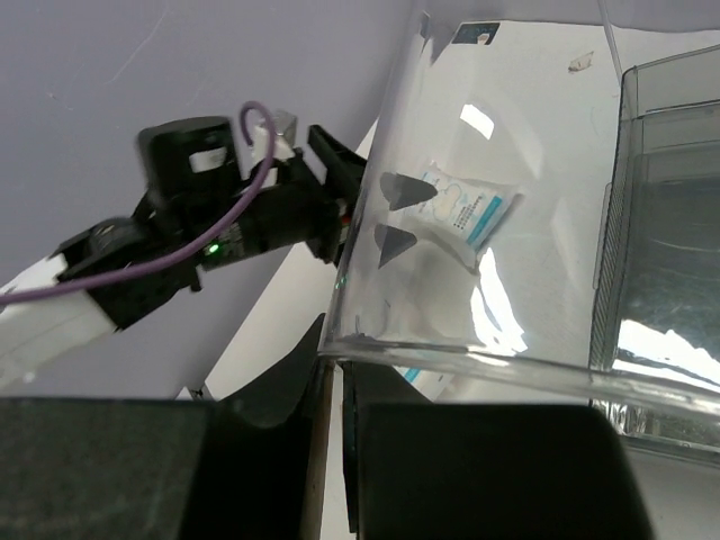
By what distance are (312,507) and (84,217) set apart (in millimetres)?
591

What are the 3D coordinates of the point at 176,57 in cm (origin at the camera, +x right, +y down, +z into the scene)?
(-22.9, -27.2, 54.2)

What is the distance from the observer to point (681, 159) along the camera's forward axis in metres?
0.40

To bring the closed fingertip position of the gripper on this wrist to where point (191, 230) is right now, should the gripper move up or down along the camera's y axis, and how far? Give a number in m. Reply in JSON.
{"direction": "up", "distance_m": 0.053}

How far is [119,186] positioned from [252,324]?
0.28 m

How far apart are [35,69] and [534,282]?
576 mm

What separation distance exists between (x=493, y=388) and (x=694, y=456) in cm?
16.3

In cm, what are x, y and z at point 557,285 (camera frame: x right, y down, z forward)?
(19.3, 0.8, 42.9)

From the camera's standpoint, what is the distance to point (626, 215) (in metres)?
0.41

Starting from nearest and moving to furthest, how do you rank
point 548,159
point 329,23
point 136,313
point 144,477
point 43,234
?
1. point 144,477
2. point 136,313
3. point 548,159
4. point 43,234
5. point 329,23

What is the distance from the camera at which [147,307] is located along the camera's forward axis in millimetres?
329

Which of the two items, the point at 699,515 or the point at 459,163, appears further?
the point at 459,163

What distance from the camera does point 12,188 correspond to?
1.650ft

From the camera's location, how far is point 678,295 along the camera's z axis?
35.1 cm

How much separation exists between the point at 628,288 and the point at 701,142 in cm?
15.1

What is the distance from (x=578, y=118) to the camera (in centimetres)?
48.7

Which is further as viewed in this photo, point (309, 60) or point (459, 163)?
point (309, 60)

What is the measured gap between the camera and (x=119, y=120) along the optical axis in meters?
0.54

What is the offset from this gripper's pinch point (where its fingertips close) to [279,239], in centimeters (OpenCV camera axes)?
(-6.4, -4.9, 23.5)

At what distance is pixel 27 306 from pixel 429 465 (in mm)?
343

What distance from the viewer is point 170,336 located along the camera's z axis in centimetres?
70.8

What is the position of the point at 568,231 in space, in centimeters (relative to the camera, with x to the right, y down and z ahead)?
(21.1, -4.6, 44.5)

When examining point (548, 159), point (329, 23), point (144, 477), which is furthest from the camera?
point (329, 23)

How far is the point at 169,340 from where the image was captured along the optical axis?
71.0 centimetres

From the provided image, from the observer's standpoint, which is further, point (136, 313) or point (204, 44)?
point (204, 44)

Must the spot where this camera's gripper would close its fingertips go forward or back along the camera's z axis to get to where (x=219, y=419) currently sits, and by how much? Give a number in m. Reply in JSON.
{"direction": "back", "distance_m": 0.109}

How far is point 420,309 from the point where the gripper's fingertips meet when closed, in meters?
0.38
